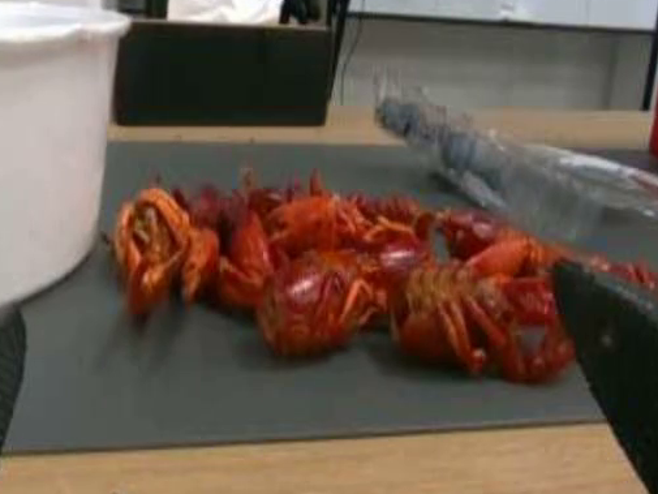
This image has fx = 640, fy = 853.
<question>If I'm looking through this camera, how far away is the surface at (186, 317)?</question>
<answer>Approximately 27.5 cm.</answer>
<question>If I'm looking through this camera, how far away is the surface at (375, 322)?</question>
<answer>Approximately 27.5 cm.</answer>
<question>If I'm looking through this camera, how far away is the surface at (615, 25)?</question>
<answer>Approximately 295.8 cm.</answer>
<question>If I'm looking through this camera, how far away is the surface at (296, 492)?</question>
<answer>Approximately 19.7 cm.</answer>
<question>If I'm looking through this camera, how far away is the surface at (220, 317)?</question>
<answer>Approximately 27.8 cm.</answer>
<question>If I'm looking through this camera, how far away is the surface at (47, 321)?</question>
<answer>Approximately 25.7 cm.</answer>
